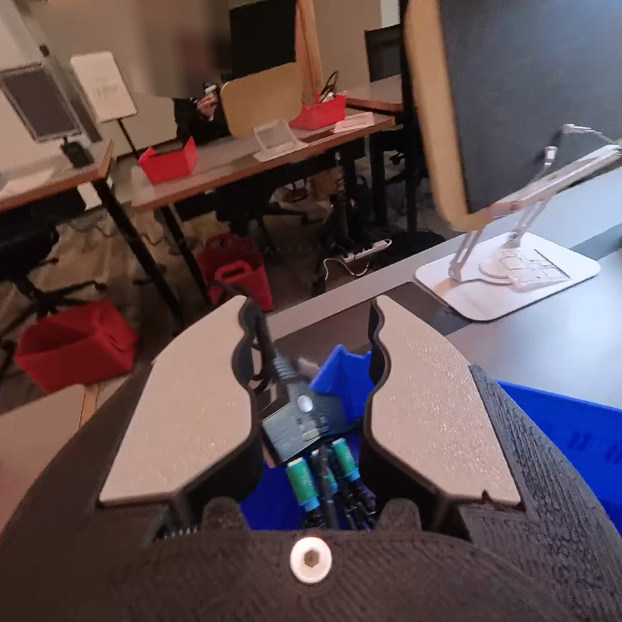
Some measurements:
> How much distance separates the camera from point (x=183, y=599), in m? Answer in JSON.
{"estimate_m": 0.044}
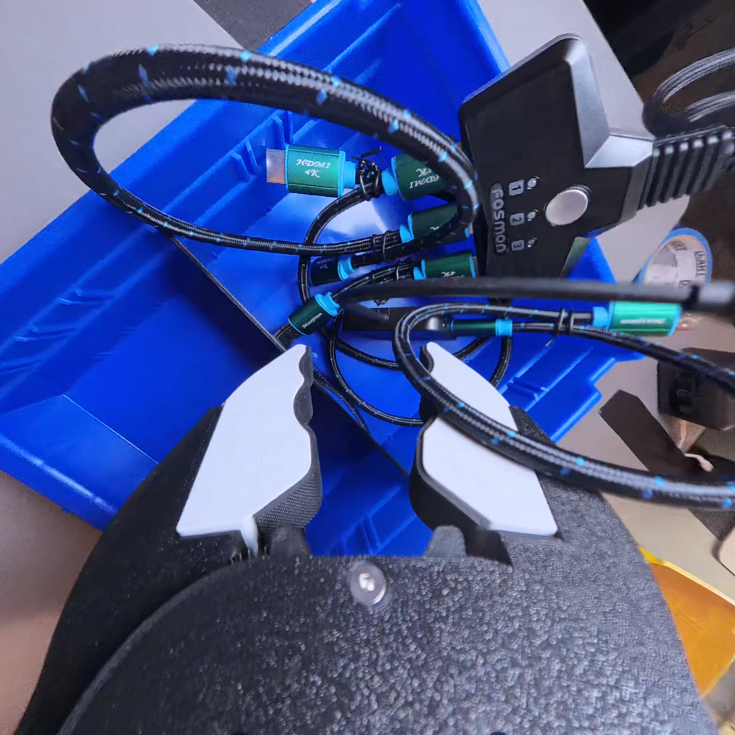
> How much distance separates the camera from point (x=590, y=146), in m? Answer in JSON.
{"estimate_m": 0.108}
